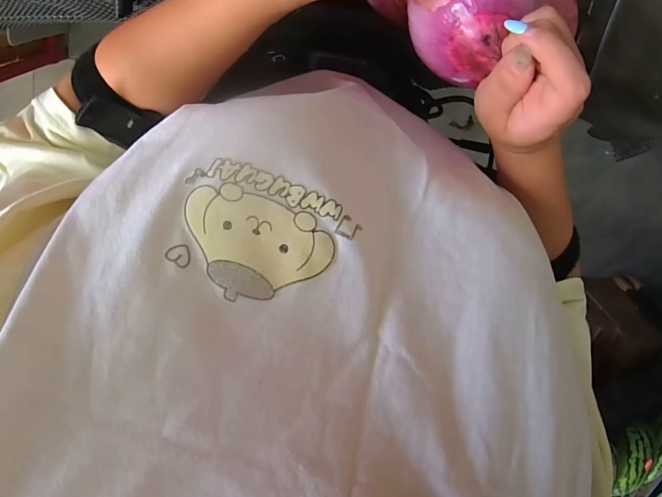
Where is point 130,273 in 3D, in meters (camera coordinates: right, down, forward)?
(-0.072, 0.011, 0.137)

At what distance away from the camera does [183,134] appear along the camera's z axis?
0.560ft

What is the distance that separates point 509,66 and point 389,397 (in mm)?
153

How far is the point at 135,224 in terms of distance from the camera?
147mm

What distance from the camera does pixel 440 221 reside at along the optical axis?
0.197 meters

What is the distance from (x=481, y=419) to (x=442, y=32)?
0.196 meters

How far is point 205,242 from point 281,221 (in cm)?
3.2

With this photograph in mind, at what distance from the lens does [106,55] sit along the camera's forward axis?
183 mm

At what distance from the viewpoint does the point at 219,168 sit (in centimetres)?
16.2

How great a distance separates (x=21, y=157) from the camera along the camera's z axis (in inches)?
7.13

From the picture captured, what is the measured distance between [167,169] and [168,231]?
0.095 ft

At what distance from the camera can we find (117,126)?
199 millimetres

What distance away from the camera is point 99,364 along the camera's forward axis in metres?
0.121

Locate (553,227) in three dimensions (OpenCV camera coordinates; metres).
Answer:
(0.162, -0.009, 0.267)

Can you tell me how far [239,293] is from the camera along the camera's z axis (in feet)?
0.499

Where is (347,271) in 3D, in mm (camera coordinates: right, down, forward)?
(7, 9, 169)

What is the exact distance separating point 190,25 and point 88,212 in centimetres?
10.7

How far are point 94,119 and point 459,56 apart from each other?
211 millimetres
